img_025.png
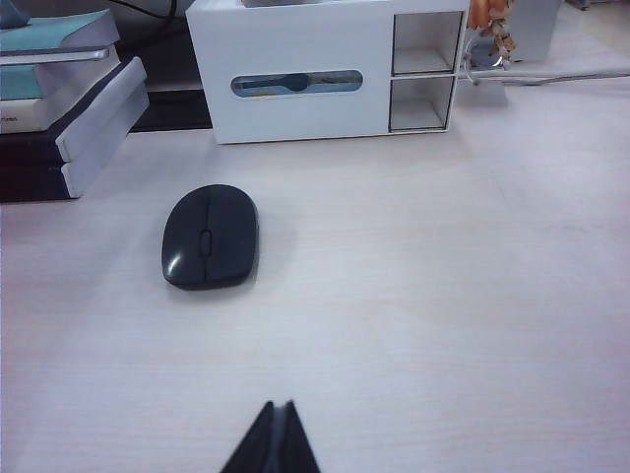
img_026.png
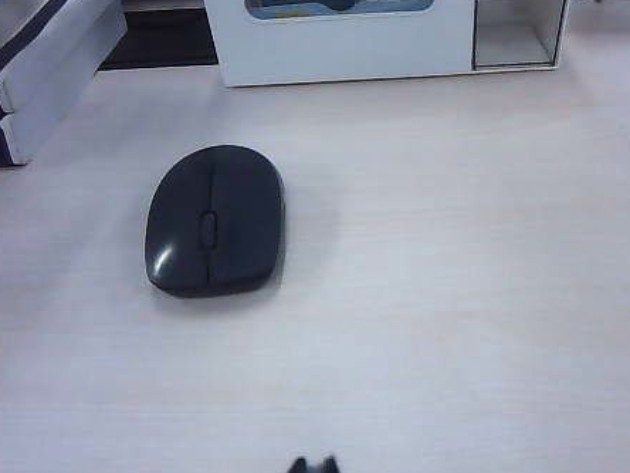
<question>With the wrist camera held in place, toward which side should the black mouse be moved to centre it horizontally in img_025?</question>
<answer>right</answer>
